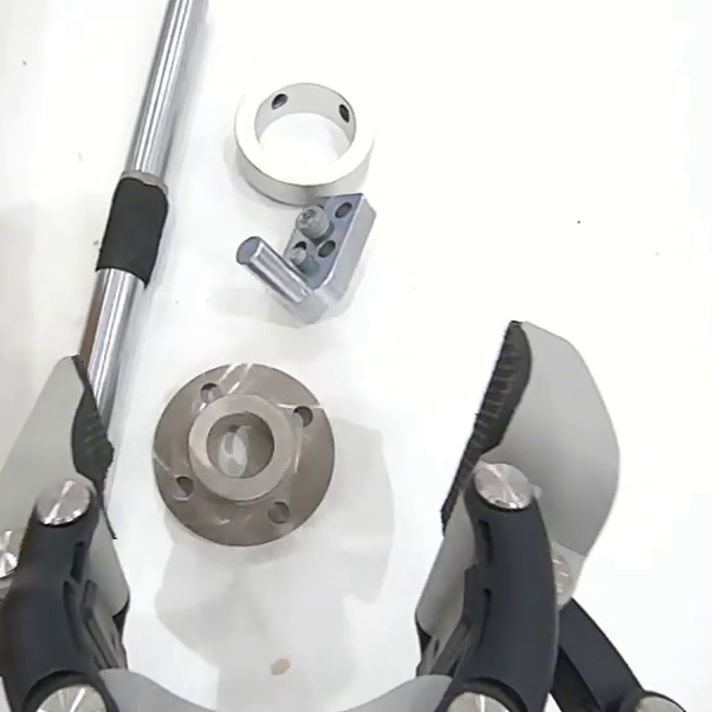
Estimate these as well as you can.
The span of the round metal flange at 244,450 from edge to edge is 5.5 centimetres.
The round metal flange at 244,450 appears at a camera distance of 17.3 centimetres.
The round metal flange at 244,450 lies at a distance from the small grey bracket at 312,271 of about 6.0 centimetres.
